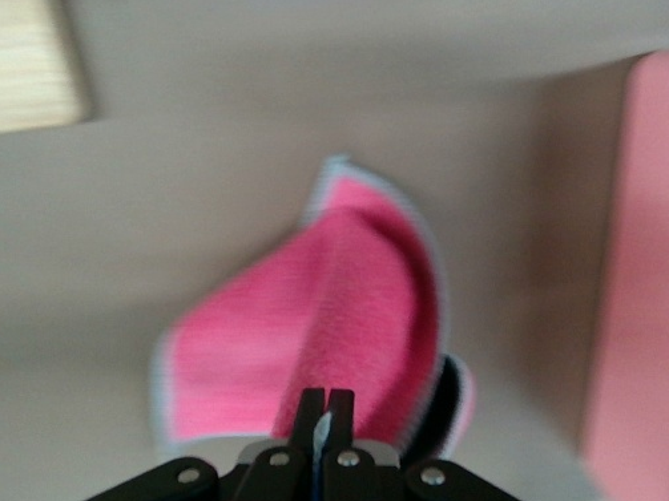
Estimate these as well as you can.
the spot at <335, 351> observed depth (centimeters) = 17.5
the spot at <91, 189> observed depth (centimeters) = 23.2
the spot at <495, 363> observed depth (centimeters) = 31.9
the spot at <260, 3> observed depth (centimeters) = 21.3
the spot at <466, 336> observed depth (centimeters) = 30.7
the spot at <369, 497> observed depth (centimeters) = 10.2
3D distance between the spot at <358, 257> and the spot at <335, 351> (centimeters) = 4.6
